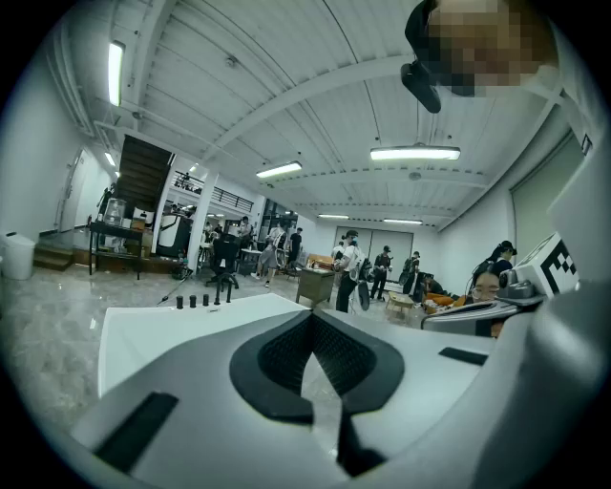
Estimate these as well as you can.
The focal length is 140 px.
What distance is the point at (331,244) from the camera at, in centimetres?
About 550.2 centimetres.
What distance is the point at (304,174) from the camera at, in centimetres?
About 309.9 centimetres.
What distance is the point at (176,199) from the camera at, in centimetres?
About 541.0 centimetres.
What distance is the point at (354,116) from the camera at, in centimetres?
About 136.3 centimetres.
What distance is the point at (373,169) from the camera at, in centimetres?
About 234.7 centimetres.
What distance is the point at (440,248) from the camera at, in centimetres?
About 424.0 centimetres.
